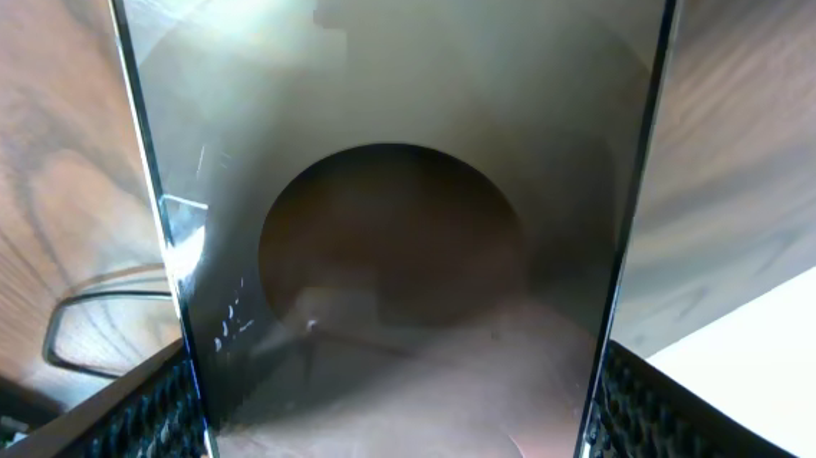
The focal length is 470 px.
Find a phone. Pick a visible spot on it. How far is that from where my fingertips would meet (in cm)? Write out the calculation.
Where the fingertips would meet: at (403, 365), depth ~ 9.5 cm
Phone: at (395, 92), depth ~ 7.0 cm
Forward = object depth - fingertip depth = 7.0 - 9.5 = -2.5 cm
Right of the fingertips ~ -0.1 cm
Down from the fingertips ~ -5.0 cm
Straight-line distance = sqrt(forward**2 + right**2 + down**2) = sqrt((-2.5)**2 + (-0.1)**2 + (-5.0)**2) = 5.6 cm
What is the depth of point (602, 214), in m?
0.078
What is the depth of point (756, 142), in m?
0.249
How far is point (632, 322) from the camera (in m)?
0.511
